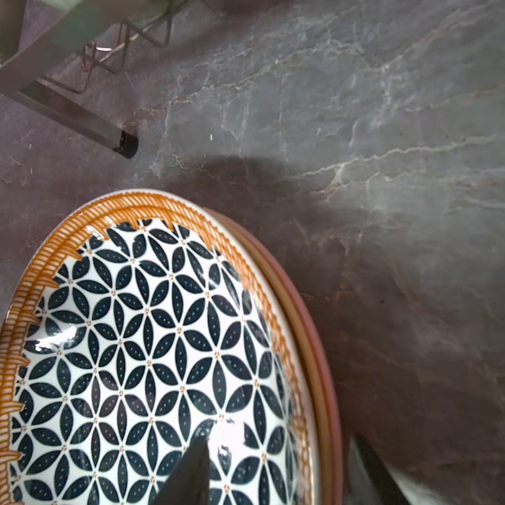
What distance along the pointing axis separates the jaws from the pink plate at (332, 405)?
1.4 centimeters
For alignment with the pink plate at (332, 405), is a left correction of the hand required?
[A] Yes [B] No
[B] No
